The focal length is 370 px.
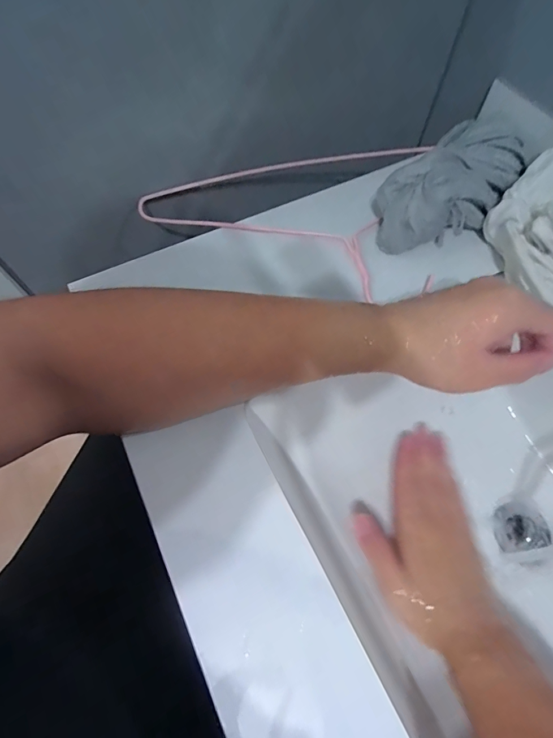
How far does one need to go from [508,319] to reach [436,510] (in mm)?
189

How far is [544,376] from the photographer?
371 mm

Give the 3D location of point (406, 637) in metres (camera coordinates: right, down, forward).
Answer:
(0.102, 0.209, 0.290)

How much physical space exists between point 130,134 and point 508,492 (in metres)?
0.514

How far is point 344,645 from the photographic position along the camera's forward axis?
0.232 metres

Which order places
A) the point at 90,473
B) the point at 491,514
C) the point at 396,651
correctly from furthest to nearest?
the point at 90,473
the point at 491,514
the point at 396,651

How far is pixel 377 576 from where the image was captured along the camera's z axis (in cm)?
31.0

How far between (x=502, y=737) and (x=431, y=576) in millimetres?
97

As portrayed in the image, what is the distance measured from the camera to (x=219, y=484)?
27.1 centimetres

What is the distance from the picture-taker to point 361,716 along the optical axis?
0.702 feet

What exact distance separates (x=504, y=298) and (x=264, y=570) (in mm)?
244

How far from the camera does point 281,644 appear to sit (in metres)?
0.234

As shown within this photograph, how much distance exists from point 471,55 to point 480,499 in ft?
1.638

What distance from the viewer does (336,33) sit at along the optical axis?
0.405 metres

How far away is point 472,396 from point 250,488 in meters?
0.282

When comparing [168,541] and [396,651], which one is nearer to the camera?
[168,541]

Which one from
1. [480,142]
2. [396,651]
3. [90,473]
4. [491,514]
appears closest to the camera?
[396,651]

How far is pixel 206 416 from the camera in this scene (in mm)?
292

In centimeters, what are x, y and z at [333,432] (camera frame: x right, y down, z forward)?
(5.5, 6.1, 35.5)

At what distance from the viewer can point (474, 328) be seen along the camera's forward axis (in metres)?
0.251

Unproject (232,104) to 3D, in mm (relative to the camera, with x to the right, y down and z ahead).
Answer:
(-47, -281, 395)

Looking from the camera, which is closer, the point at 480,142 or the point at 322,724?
the point at 322,724

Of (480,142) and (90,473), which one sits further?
(90,473)
